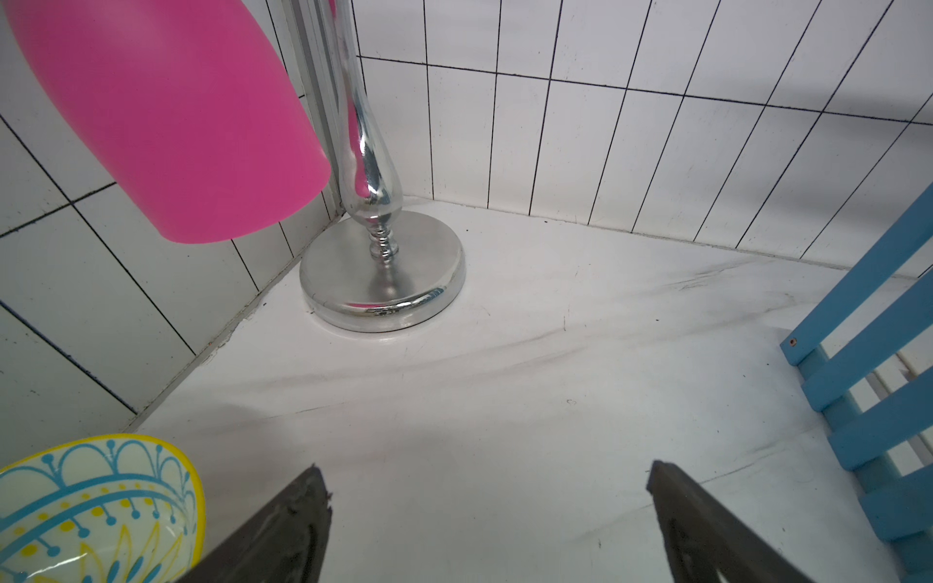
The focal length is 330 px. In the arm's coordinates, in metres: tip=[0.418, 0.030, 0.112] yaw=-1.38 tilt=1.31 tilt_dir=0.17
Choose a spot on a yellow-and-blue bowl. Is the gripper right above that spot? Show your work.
Yellow-and-blue bowl: at (102, 503)
Where the gripper would land: (466, 563)
Offset right in the image ≈ -0.173 m
Offset up in the image ≈ 0.016 m
Image right, in the arm's axes = (cos(yaw), sin(yaw)) = (cos(-1.38), sin(-1.38)) = (0.190, -0.982)
Image up, in the arm's axes = (-sin(yaw), cos(yaw)) = (0.982, 0.190)
Move = offset right × image right + offset up × image up = -0.173 × (0.190, -0.982) + 0.016 × (0.982, 0.190) = (-0.017, 0.173) m
New position = tip + move = (0.418, 0.030) + (-0.017, 0.173) = (0.401, 0.203) m
Length of the move = √((-0.017)² + 0.173²) = 0.174 m
Lined up (within 0.02 m)? 0.174 ≥ 0.02, so no
